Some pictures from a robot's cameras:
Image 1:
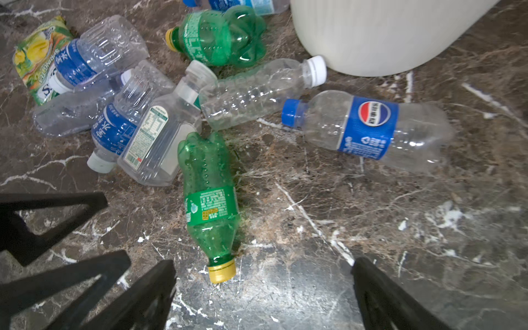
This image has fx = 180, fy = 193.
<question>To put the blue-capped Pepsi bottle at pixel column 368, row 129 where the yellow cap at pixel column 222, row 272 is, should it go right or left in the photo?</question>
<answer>Left.</answer>
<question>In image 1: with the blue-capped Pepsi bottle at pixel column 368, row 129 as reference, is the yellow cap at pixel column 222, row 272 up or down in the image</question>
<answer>Down.</answer>
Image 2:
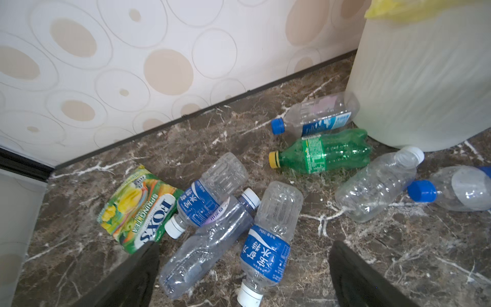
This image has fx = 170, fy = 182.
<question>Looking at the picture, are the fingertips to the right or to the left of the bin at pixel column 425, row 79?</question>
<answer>Left.</answer>
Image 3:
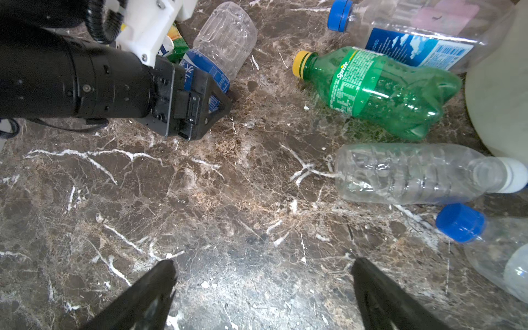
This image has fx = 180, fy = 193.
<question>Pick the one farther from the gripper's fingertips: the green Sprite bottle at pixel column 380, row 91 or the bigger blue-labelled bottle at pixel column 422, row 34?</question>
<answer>The bigger blue-labelled bottle.</answer>
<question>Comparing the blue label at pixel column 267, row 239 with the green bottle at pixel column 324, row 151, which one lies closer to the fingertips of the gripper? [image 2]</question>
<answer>The blue label.</answer>
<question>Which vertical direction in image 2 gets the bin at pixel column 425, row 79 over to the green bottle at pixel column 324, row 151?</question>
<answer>Down.</answer>
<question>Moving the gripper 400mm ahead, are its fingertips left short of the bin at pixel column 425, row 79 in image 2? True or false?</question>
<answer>False.</answer>
